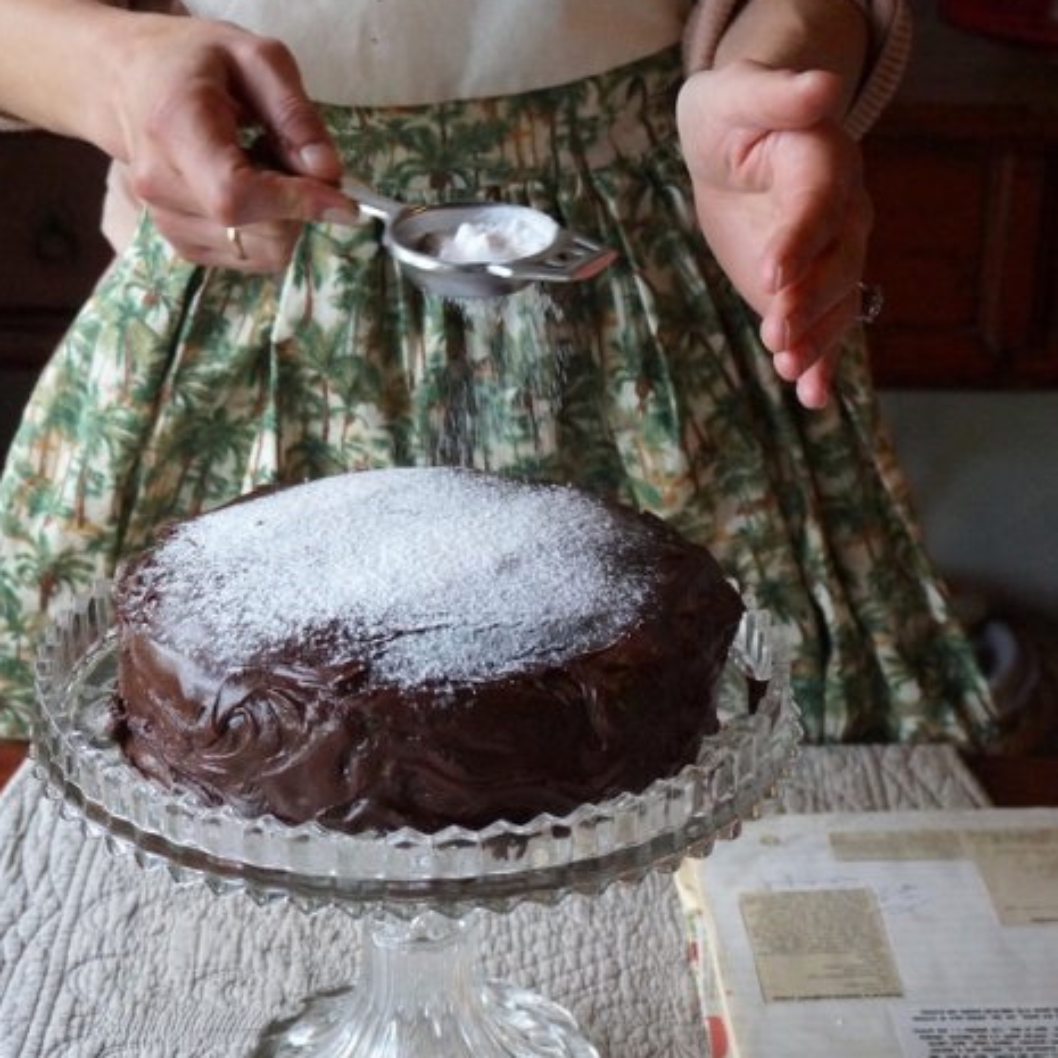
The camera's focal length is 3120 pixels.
| the chocolate cake length estimate | 0.7 ft. |
| the yellowed paper at column 820, row 945 or the palm tree print skirt farther away | The palm tree print skirt. |
| true distance the metal sifter spoon at column 478, row 244 to the palm tree print skirt at column 478, row 397 | 0.6 ft. |
